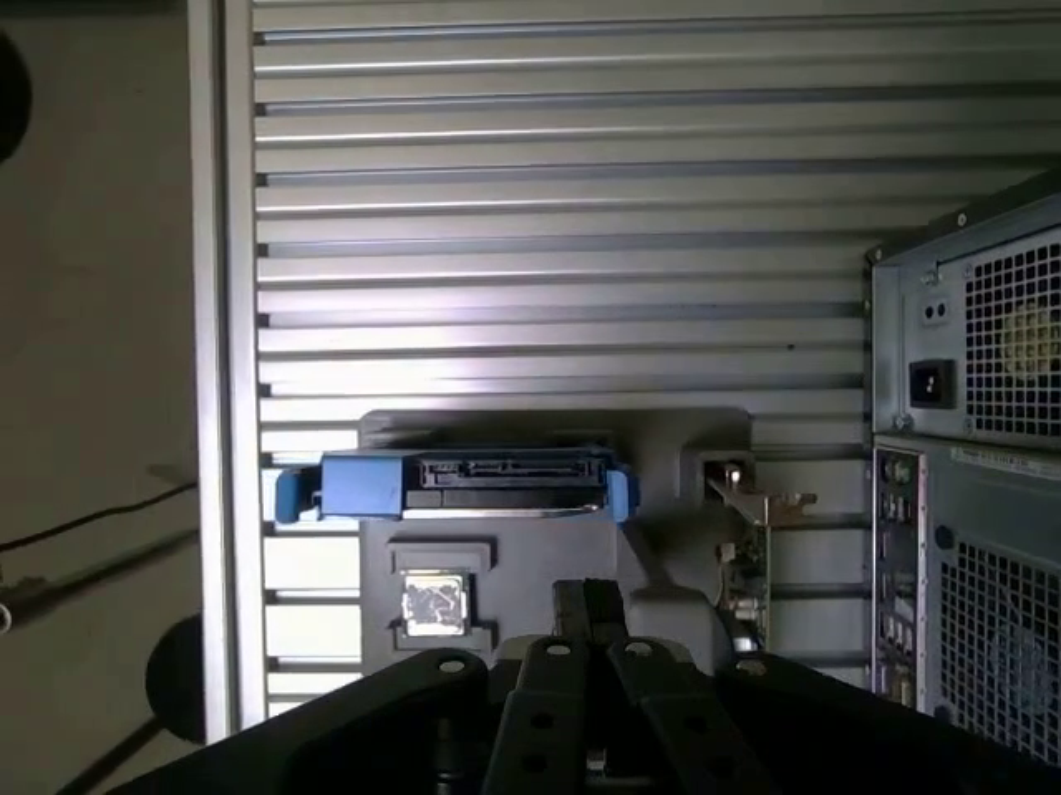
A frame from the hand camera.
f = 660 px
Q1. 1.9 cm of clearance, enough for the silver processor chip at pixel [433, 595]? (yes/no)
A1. no

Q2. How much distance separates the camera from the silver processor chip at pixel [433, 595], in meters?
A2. ~0.35 m

